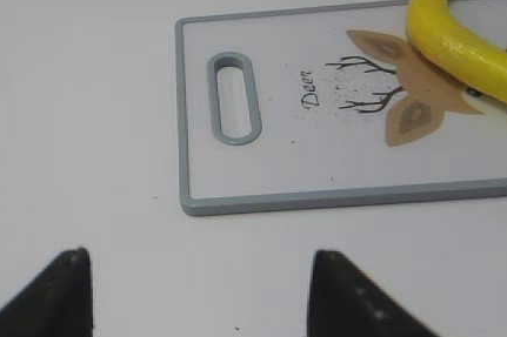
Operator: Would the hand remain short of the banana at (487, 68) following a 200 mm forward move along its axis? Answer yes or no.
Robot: Yes.
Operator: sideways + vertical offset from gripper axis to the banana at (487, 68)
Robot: Right 226 mm / down 33 mm.
